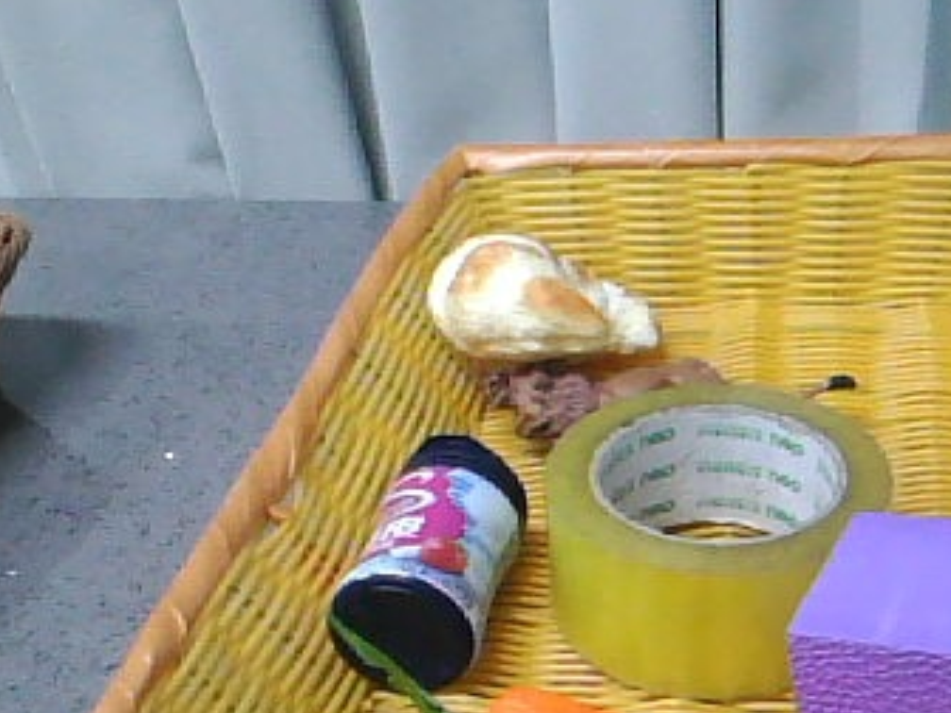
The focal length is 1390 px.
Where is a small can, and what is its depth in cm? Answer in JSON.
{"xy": [417, 595], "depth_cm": 41.5}
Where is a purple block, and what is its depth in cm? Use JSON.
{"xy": [932, 640], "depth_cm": 34.4}
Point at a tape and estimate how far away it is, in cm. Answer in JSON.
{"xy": [700, 499], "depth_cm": 49.5}
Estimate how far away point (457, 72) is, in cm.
73.7
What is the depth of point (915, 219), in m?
0.595
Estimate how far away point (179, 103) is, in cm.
77.0
